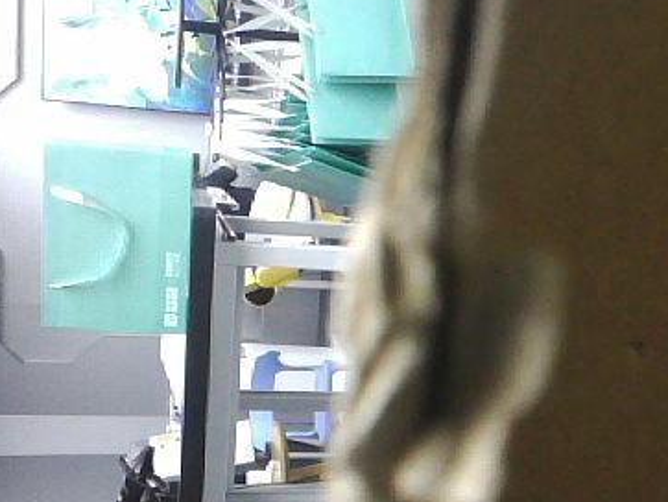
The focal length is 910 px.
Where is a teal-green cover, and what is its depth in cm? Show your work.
Location: (117, 198)
Edges: (111, 331), (119, 144)
Apparent span = sqrt((119 - 111)^2 + (331 - 144)^2) = 187 px
Actual span ≈ 41.7 cm
Depth = focal length * actual span / apparent span = 910 * 41.7 / 187 = 202.9 cm
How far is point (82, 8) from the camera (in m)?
4.70
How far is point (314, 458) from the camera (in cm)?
355.8
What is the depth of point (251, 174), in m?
2.24
